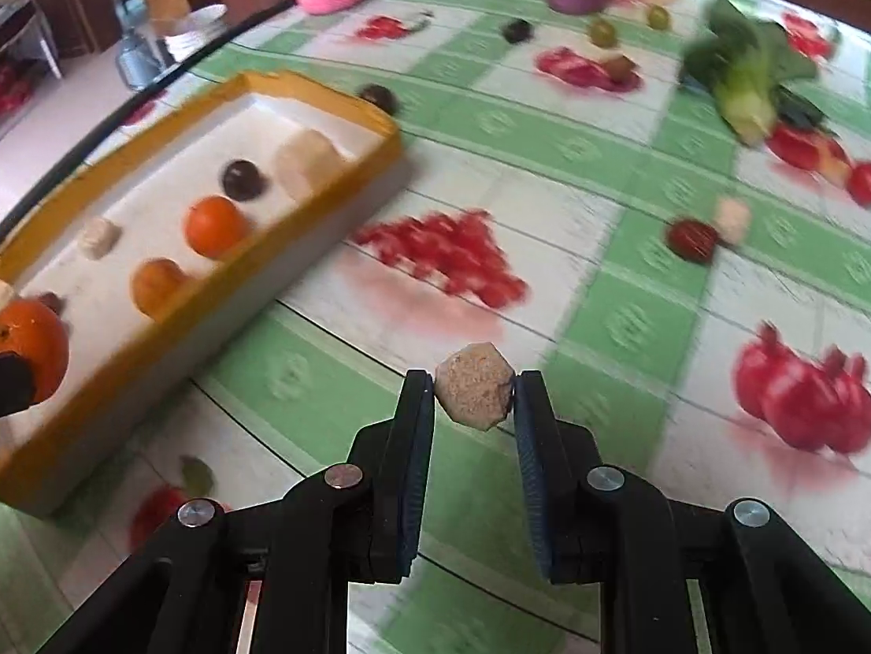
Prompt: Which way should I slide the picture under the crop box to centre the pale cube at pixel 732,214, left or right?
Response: left

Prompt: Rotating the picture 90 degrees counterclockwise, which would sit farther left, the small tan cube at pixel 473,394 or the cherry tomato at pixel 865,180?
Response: the cherry tomato

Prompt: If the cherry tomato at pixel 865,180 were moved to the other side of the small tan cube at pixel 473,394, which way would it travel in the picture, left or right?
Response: left

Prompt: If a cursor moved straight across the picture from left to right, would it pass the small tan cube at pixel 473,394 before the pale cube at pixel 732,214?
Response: yes

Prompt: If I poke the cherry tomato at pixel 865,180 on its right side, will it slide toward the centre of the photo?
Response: yes

